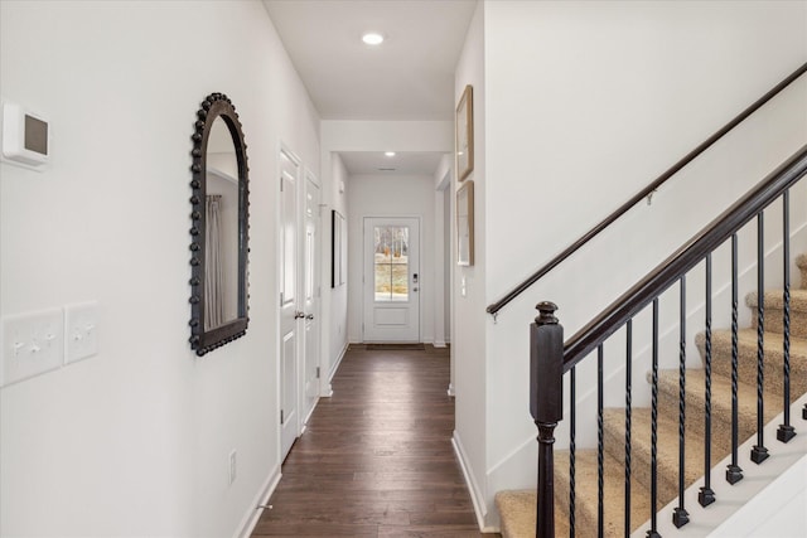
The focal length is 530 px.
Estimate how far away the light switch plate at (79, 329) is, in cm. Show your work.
Endpoints: (80, 303), (79, 360)
True size: about 12.2 cm
Size in the image = sqrt((80 - 79)^2 + (360 - 303)^2) = 57 px
Depth = focal length * true size / size in the image = 530 * 12.2 / 57 = 113.4 cm
